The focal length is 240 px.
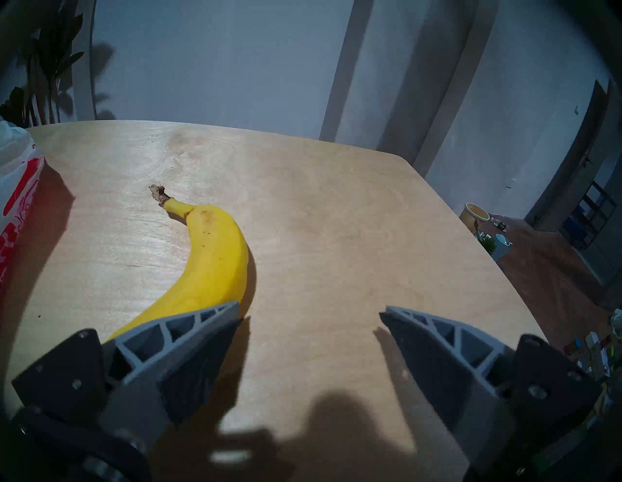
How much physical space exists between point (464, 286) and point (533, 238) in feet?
10.873

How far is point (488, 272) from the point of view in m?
0.209

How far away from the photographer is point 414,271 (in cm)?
18.8

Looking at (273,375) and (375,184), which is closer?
(273,375)

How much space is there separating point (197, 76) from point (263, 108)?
15.88 inches

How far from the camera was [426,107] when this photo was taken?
4.741 feet

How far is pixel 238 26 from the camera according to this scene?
2.888 ft

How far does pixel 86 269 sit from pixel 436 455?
0.730ft

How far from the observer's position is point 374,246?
0.657 feet

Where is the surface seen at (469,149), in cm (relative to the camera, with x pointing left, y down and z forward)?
(-108.9, -60.6, 145.6)

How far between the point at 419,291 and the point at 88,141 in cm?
38.7

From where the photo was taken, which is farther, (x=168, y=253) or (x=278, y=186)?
(x=278, y=186)

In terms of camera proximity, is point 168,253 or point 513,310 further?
point 513,310

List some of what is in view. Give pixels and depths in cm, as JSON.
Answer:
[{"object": "banana", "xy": [204, 262], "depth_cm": 11.8}]

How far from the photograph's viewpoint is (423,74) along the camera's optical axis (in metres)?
1.297

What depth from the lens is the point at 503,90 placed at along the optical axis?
3.900 ft

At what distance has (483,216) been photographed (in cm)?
157.9

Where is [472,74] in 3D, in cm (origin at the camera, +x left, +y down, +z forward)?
(-94.9, -94.4, 113.5)
